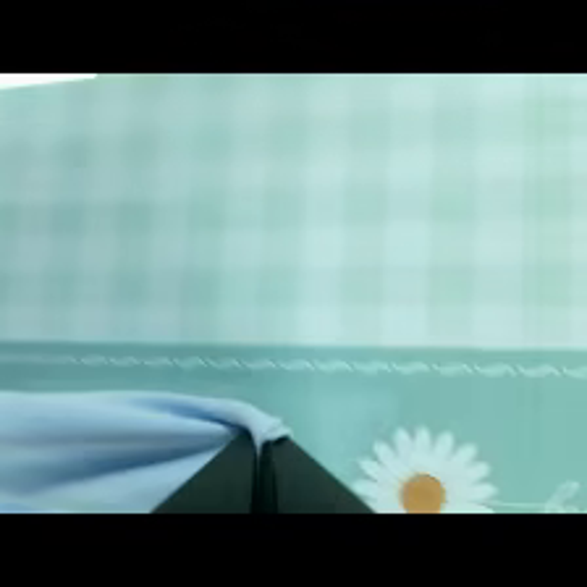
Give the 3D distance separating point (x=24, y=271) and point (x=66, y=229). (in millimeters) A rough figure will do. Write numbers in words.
sixty-six millimetres
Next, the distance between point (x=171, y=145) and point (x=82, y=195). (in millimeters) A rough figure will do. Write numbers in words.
one hundred fourteen millimetres
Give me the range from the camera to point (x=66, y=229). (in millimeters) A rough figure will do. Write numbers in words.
six hundred sixty-three millimetres
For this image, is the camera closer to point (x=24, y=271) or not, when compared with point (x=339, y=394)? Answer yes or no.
no
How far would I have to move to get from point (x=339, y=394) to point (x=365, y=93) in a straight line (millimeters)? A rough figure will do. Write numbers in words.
three hundred seven millimetres
